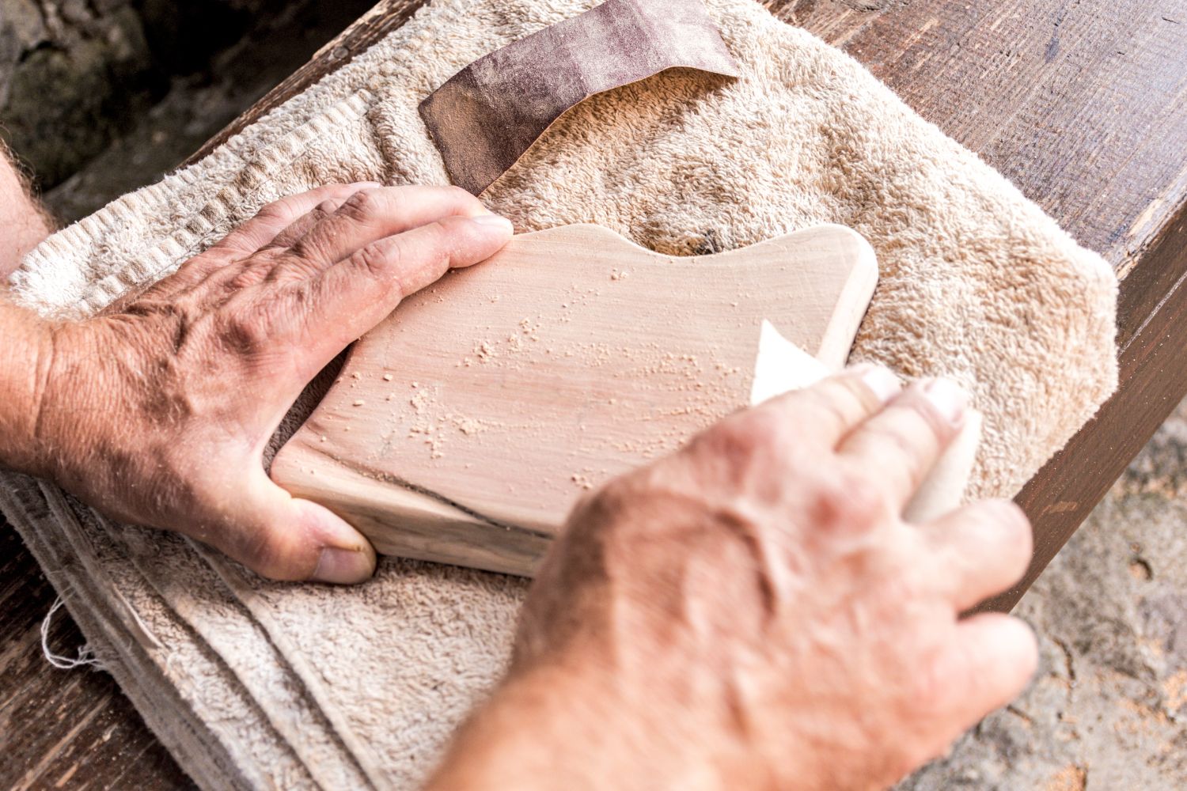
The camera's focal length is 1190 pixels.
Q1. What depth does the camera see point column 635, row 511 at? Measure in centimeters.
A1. 36.4

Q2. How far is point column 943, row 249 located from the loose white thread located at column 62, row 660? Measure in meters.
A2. 0.388

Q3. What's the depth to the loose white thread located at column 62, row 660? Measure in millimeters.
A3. 485

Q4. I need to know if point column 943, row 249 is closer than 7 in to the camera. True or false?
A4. false

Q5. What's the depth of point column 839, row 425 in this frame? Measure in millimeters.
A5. 380

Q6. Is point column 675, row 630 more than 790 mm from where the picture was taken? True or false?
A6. false

